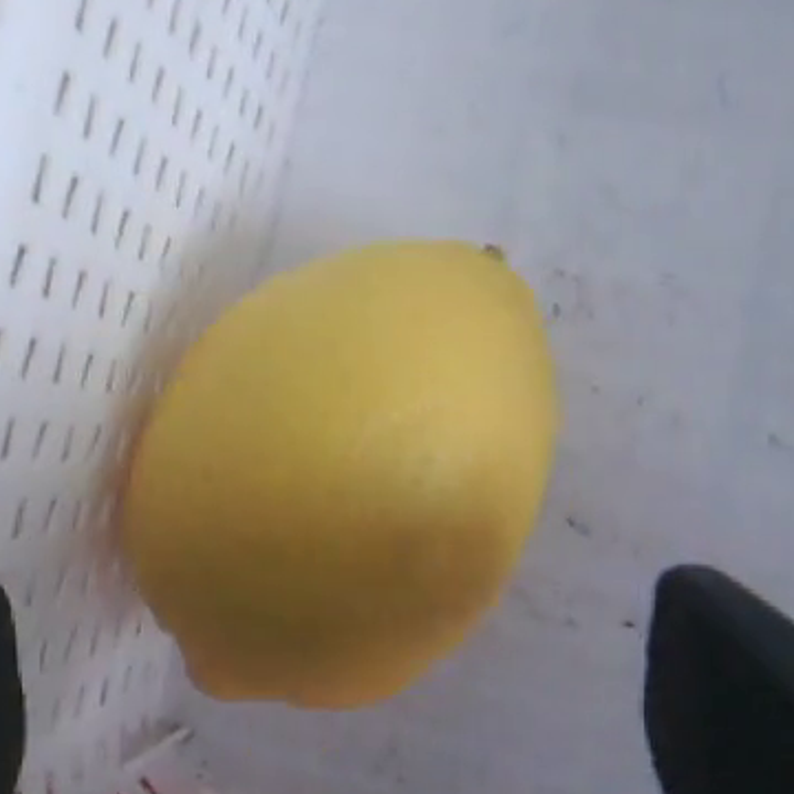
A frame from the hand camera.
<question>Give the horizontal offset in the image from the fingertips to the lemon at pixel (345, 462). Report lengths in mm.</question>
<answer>Best guess: 2 mm to the right.</answer>
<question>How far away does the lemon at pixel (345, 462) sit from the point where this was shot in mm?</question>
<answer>About 132 mm.</answer>
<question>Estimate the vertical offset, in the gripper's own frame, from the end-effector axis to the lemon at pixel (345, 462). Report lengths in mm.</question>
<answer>That's 15 mm up, gripper frame.</answer>
